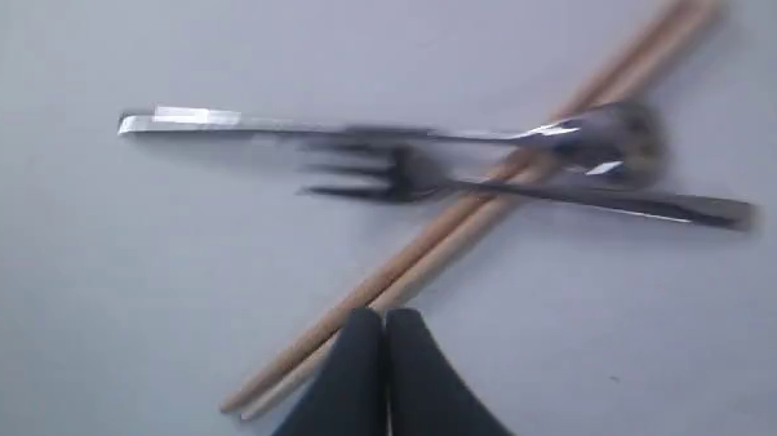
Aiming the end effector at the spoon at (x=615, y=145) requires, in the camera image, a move up.
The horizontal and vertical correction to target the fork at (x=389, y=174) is 0.3 inches right and 0.1 inches up.
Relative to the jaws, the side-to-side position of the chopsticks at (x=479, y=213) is 1.7 inches right.
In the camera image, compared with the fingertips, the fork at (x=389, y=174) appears higher.
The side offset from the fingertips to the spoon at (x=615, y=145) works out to 3.5 inches right.
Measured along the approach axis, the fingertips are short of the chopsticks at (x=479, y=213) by 4.9 inches.
